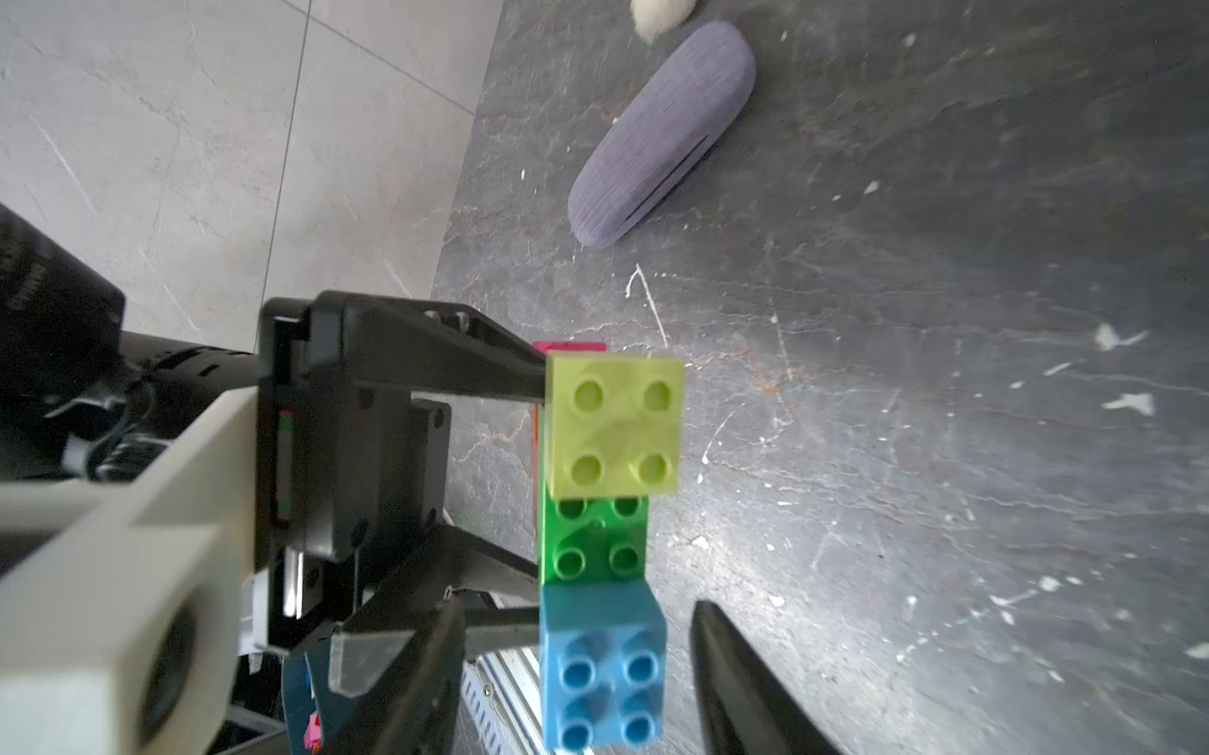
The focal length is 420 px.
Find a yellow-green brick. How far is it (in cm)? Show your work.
Location: (614, 425)
Endpoints: (611, 498), (616, 354)
Apparent size = √((616 - 611)² + (498 - 354)²) = 144 px
Actual size ≈ 3.1 cm
Depth = focal length × actual size / apparent size = 420 × 3.1 / 144 = 9.0 cm
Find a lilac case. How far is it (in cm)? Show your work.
Location: (660, 131)
Endpoints: (627, 107), (694, 167)
Apparent size = √((694 - 627)² + (167 - 107)²) = 90 px
Actual size ≈ 6.3 cm
Depth = focal length × actual size / apparent size = 420 × 6.3 / 90 = 29.4 cm
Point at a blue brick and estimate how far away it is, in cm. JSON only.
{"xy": [603, 665], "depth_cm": 10.5}
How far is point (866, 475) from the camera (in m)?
0.218
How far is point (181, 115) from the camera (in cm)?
44.8
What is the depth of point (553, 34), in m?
0.430
